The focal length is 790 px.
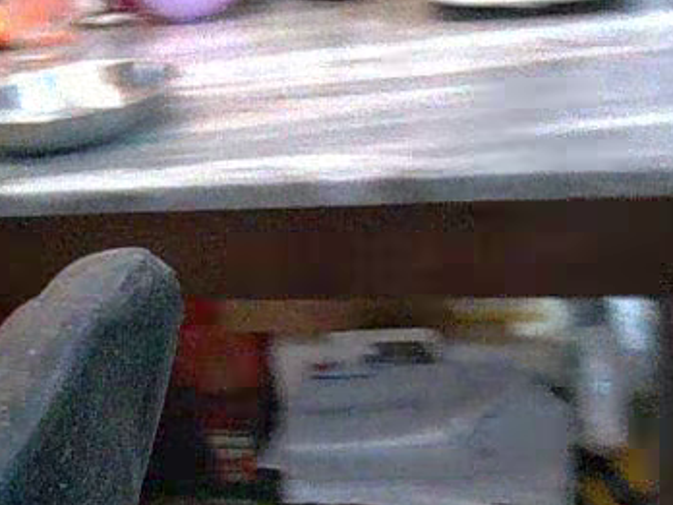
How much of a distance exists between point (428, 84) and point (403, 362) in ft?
1.713

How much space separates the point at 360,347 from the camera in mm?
1040

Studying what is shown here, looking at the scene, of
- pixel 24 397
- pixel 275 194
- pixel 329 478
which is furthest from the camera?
pixel 329 478

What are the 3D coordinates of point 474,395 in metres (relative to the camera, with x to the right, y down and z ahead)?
(0.168, 0.173, 0.952)

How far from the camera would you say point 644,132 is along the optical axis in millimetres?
447

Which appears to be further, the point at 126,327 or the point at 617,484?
the point at 617,484

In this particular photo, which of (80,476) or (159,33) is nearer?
(80,476)

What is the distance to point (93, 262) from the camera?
0.306 feet

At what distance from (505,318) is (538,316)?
0.146ft

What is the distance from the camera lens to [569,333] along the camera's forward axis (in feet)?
3.345

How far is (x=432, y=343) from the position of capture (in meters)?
1.023

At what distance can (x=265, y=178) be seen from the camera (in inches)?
17.62

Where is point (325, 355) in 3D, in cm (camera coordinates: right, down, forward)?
(-1.4, 13.8, 106.2)

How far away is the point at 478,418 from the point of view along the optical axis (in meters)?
0.921

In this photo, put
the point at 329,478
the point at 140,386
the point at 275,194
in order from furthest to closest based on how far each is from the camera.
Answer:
the point at 329,478
the point at 275,194
the point at 140,386

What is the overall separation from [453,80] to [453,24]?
8.14 inches

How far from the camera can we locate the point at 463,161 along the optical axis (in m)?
0.438

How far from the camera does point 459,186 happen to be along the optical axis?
1.400 feet

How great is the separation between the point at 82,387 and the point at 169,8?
91.8 cm

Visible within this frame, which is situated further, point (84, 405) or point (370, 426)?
point (370, 426)

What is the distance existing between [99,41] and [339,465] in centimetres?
55.0

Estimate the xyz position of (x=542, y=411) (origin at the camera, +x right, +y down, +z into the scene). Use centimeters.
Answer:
(24.7, 18.9, 93.6)

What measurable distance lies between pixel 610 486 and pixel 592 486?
22 millimetres
